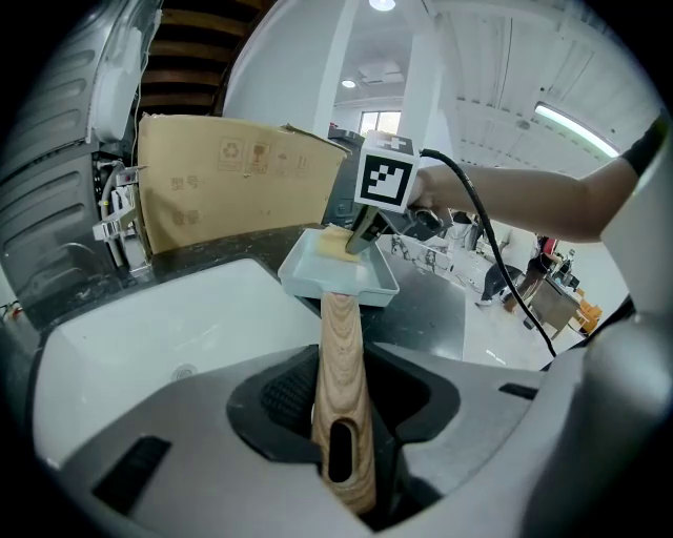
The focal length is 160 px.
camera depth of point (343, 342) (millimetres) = 109
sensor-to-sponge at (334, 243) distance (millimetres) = 304
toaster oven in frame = NO.
